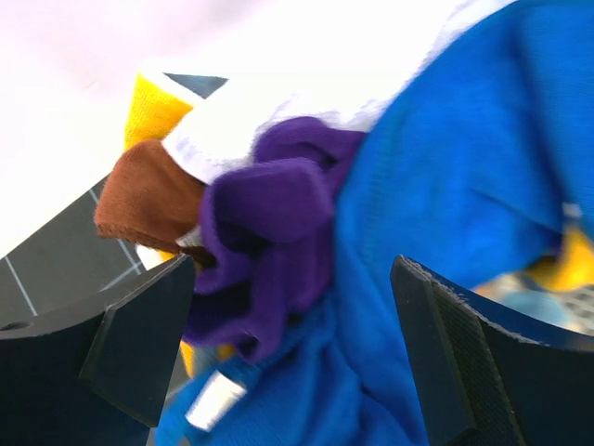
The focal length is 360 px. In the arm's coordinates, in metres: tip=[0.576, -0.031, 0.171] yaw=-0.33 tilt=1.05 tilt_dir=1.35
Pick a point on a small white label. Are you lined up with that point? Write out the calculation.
Small white label: at (219, 395)
Going straight down, the gripper lands at: (310, 270)
Error right in the image ≈ -0.037 m
Error up in the image ≈ -0.057 m
Image right, in the arm's axes = (cos(yaw), sin(yaw)) = (cos(-0.33), sin(-0.33)) = (0.946, -0.324)
Image up, in the arm's axes = (-sin(yaw), cos(yaw)) = (0.324, 0.946)
Move = error right * image right + error up * image up = -0.037 * (0.946, -0.324) + (-0.057) * (0.324, 0.946) = (-0.053, -0.042) m
Target = tip + move = (0.576, -0.031) + (-0.053, -0.042) = (0.523, -0.073) m
Length of the move = sqrt((-0.053)^2 + (-0.042)^2) = 0.068 m
Lined up (within 0.02 m)? 0.068 >= 0.02, so no
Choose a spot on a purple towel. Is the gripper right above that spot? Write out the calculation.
Purple towel: at (266, 213)
Going straight down, the gripper lands at: (310, 270)
Error right in the image ≈ -0.016 m
Error up in the image ≈ 0.026 m
Image right, in the arm's axes = (cos(yaw), sin(yaw)) = (cos(-0.33), sin(-0.33)) = (0.946, -0.324)
Image up, in the arm's axes = (-sin(yaw), cos(yaw)) = (0.324, 0.946)
Move = error right * image right + error up * image up = -0.016 * (0.946, -0.324) + 0.026 * (0.324, 0.946) = (-0.007, 0.030) m
Target = tip + move = (0.576, -0.031) + (-0.007, 0.030) = (0.569, -0.001) m
Length of the move = sqrt((-0.007)^2 + 0.030^2) = 0.031 m
Lined up (within 0.02 m)? 0.031 >= 0.02, so no
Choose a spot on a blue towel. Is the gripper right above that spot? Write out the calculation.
Blue towel: at (467, 169)
Going straight down, the gripper lands at: (310, 270)
Error right in the image ≈ 0.085 m
Error up in the image ≈ 0.054 m
Image right, in the arm's axes = (cos(yaw), sin(yaw)) = (cos(-0.33), sin(-0.33)) = (0.946, -0.324)
Image up, in the arm's axes = (-sin(yaw), cos(yaw)) = (0.324, 0.946)
Move = error right * image right + error up * image up = 0.085 * (0.946, -0.324) + 0.054 * (0.324, 0.946) = (0.098, 0.024) m
Target = tip + move = (0.576, -0.031) + (0.098, 0.024) = (0.674, -0.007) m
Length of the move = sqrt(0.098^2 + 0.024^2) = 0.101 m
Lined up (within 0.02 m)? 0.101 >= 0.02, so no
